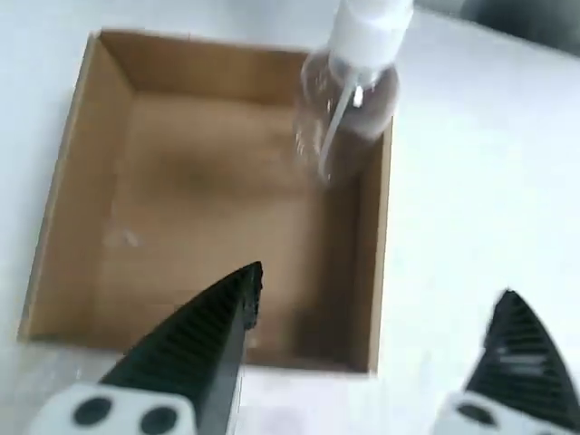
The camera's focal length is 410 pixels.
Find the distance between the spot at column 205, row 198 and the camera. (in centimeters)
24.7 cm
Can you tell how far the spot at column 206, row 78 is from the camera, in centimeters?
23.8 cm
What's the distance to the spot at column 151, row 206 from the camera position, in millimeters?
245 mm
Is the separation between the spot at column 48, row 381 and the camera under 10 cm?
no
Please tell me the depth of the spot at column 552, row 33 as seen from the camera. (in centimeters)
24.9 cm
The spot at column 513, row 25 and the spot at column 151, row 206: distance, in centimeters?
25.0 cm
